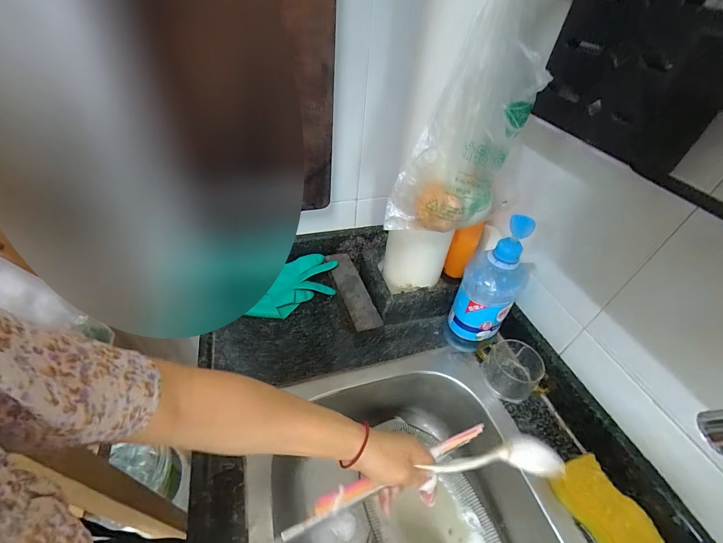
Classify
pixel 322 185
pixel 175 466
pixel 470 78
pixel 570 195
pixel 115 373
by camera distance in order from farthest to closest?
pixel 175 466, pixel 322 185, pixel 570 195, pixel 470 78, pixel 115 373

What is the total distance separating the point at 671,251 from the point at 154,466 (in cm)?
125.4

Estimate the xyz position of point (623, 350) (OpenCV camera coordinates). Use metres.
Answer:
(0.341, 0.102, 0.416)

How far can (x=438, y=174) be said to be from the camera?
0.366m

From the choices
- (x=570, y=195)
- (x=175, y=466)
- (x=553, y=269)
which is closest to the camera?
(x=570, y=195)

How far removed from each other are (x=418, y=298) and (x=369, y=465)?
289 mm

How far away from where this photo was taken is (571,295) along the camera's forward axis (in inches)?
18.74

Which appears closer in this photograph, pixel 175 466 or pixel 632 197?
pixel 632 197

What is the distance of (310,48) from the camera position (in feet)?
1.365

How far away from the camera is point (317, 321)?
0.588m

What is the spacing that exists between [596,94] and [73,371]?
0.551 m

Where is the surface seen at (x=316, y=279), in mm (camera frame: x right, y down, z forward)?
(-91, 15, 636)

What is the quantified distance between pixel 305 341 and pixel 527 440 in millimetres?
354

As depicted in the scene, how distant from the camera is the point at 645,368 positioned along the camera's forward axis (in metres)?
0.403

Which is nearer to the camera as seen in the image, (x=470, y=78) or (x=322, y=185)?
(x=470, y=78)

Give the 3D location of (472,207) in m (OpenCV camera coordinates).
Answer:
(0.143, -0.083, 0.413)

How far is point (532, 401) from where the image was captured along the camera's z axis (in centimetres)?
50.5

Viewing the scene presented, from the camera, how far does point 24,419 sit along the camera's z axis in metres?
0.199

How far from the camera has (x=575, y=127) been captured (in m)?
0.369

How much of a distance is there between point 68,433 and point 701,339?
602mm

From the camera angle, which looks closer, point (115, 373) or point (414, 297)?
point (115, 373)

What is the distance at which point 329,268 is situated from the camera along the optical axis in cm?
64.2

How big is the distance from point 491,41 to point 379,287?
0.375 metres
